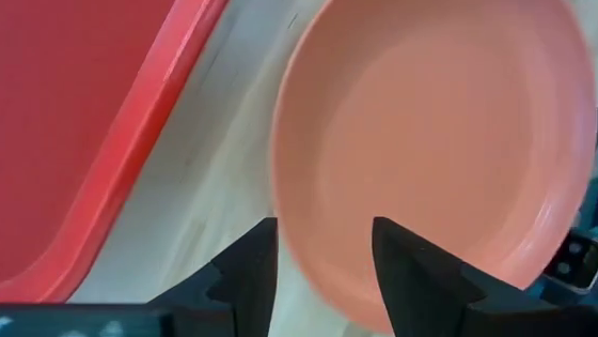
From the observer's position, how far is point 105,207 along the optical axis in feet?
0.543

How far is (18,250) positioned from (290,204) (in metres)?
0.141

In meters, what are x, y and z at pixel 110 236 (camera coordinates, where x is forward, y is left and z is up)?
(0.189, 0.104, -0.038)

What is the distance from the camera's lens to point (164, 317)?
0.113 feet

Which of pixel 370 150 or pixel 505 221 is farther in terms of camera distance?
pixel 505 221

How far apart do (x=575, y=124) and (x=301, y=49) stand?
225mm

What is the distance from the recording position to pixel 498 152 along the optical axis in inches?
10.71

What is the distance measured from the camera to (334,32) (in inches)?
7.70

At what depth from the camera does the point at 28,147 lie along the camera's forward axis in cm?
16.8

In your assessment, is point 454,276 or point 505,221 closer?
point 454,276

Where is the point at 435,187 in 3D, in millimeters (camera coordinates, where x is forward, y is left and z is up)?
(257, -102, -14)

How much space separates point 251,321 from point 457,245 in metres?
0.248

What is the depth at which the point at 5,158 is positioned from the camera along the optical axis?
16.6 centimetres

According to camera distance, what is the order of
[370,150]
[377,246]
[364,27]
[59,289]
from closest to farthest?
1. [377,246]
2. [59,289]
3. [364,27]
4. [370,150]

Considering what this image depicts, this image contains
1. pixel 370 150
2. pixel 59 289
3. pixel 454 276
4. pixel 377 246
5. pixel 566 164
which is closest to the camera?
pixel 454 276

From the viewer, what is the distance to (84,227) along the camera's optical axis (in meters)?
0.167

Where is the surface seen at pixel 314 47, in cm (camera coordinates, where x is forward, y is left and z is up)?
(18.6, -0.8, 6.4)

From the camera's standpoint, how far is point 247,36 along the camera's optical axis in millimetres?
197

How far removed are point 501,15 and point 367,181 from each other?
0.147 meters

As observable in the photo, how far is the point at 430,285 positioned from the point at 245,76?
0.162 m

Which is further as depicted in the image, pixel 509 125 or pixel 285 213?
pixel 509 125

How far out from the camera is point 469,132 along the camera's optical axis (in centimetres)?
26.0

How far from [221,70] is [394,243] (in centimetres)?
14.8
